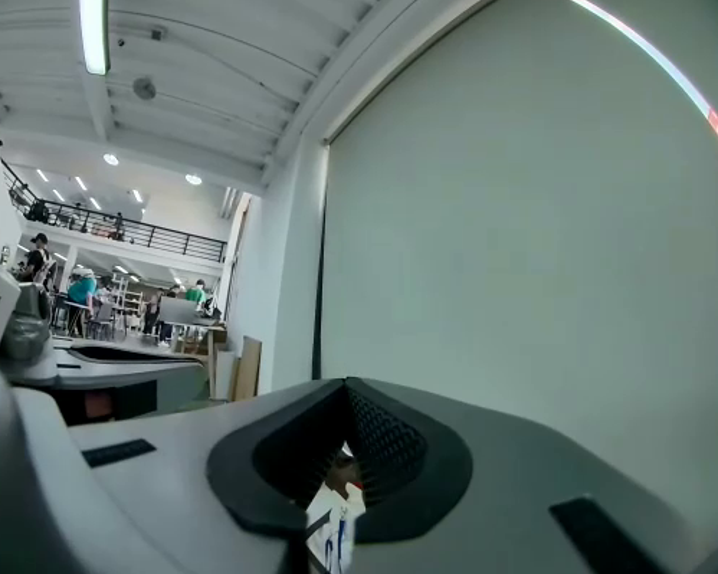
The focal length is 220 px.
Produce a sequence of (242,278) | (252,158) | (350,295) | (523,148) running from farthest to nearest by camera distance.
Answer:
(242,278)
(252,158)
(350,295)
(523,148)

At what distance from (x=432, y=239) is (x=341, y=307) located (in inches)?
23.32

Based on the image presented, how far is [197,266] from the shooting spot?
231.02 inches

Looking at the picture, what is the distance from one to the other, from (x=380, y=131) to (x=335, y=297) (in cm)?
96.3

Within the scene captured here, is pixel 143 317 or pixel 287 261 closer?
pixel 287 261

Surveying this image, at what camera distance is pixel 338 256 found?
121.3 centimetres

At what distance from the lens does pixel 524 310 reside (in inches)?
18.78

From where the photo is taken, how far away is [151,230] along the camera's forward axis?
4.949m

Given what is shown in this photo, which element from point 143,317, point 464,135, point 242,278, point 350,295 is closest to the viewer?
point 464,135

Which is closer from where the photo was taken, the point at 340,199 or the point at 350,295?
the point at 350,295

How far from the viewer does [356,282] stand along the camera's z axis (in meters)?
1.053

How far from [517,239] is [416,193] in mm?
436

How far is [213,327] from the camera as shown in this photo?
198.0 centimetres

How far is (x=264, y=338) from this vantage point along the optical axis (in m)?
1.336

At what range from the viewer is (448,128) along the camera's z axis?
0.696 meters

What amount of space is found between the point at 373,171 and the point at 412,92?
47.6 centimetres

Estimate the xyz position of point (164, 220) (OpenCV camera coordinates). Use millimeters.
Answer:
(-6112, -2024, 5162)

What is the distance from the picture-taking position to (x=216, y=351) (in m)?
1.974

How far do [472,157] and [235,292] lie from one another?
3.191 meters

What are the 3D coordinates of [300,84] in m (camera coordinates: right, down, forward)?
(-0.440, -1.585, 1.255)

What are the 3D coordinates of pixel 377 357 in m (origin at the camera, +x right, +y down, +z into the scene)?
(0.078, 0.289, 0.872)

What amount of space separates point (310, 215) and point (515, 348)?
1.332 metres

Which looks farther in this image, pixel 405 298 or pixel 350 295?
pixel 350 295
